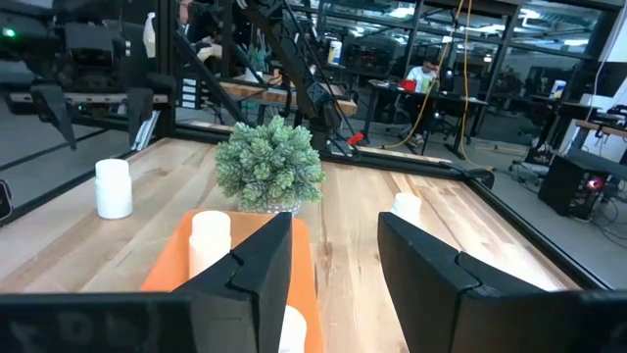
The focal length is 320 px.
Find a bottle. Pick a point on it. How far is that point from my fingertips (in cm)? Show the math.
Where the fingertips would meet: pixel (342, 230), depth: about 10.9 cm
Bottle: pixel (114, 182), depth: about 39.4 cm
Ahead = object depth - fingertip depth = 39.4 - 10.9 = 28.5 cm
Right of the fingertips: about -25.5 cm
Down from the fingertips: about -0.9 cm
Straight-line distance = sqrt(ahead^2 + right^2 + down^2) = sqrt(28.5^2 + (-25.5)^2 + (-0.9)^2) = 38.3 cm
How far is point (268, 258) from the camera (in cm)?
7.2
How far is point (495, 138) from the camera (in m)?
4.528
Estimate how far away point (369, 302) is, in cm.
34.3
